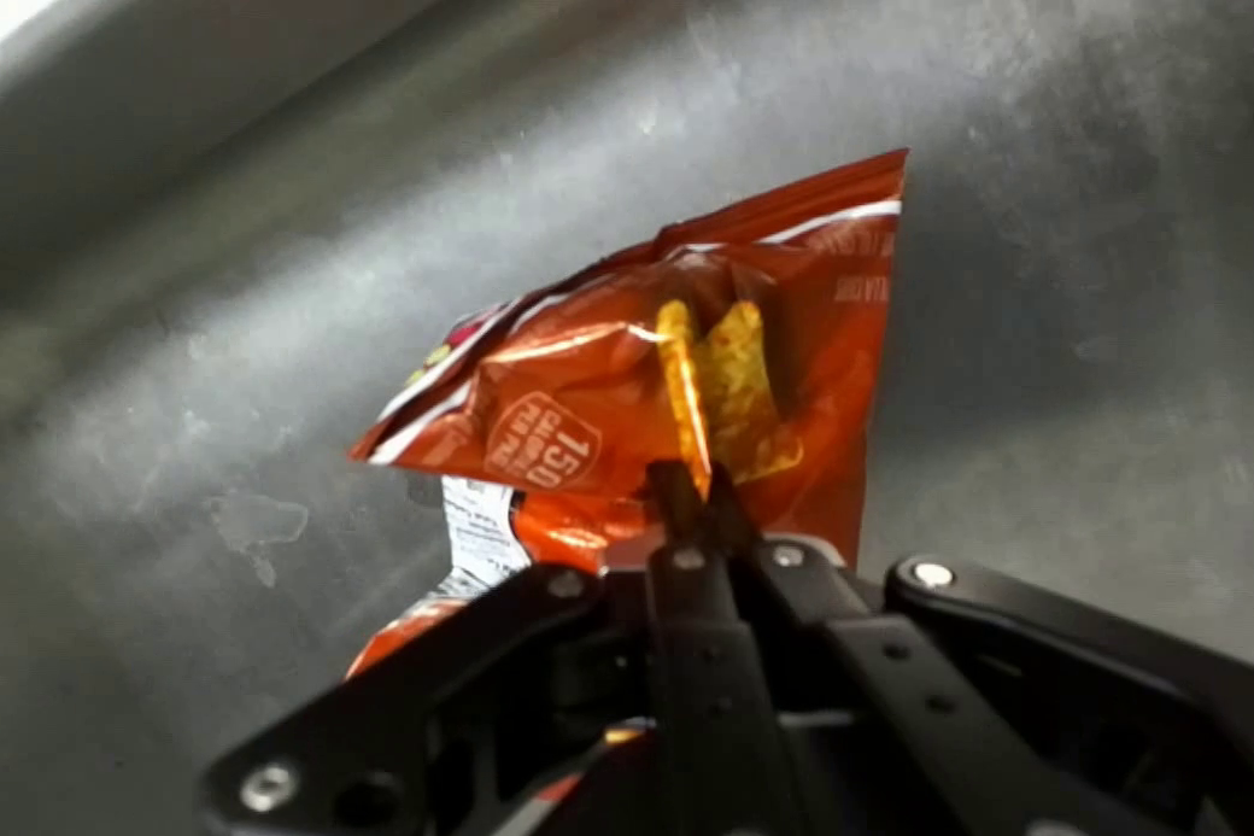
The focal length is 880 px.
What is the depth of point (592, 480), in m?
0.163
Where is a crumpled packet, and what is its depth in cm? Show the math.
Pixel: (579, 362)
Endpoints: (422, 375), (880, 355)
Apparent size = √((880 − 422)² + (375 − 355)²) = 458 px
Actual size ≈ 8.4 cm
Distance from the camera = focal length × actual size ÷ apparent size = 880 × 8.4 ÷ 458 = 16.1 cm
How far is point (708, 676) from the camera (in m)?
0.091
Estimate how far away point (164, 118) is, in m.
0.196
